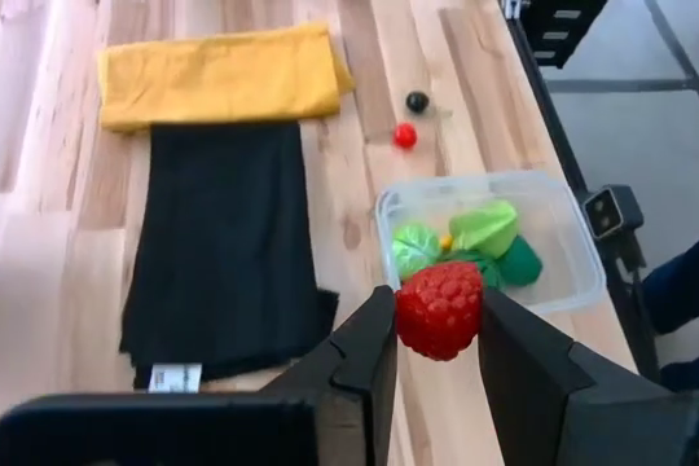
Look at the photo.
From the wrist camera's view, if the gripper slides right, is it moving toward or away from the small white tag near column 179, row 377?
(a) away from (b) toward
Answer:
a
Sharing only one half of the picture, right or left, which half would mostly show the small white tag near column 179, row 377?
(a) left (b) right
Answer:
a
